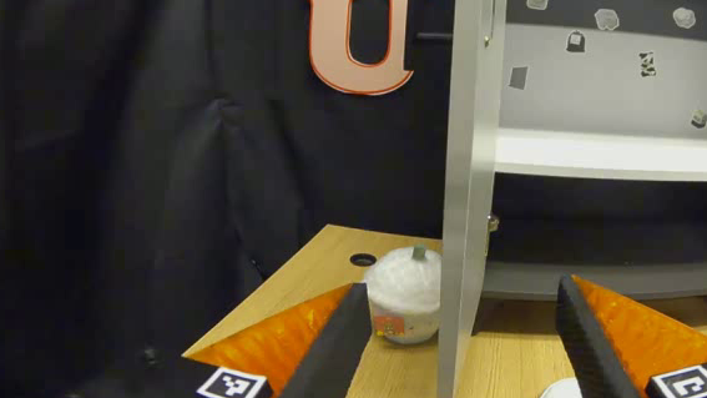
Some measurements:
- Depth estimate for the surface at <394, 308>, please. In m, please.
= 0.486
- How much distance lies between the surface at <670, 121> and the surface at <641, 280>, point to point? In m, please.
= 0.392
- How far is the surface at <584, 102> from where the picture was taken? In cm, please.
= 62.5
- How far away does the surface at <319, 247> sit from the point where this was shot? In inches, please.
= 33.3
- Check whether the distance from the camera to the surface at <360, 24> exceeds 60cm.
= yes
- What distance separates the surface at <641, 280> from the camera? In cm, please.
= 43.3
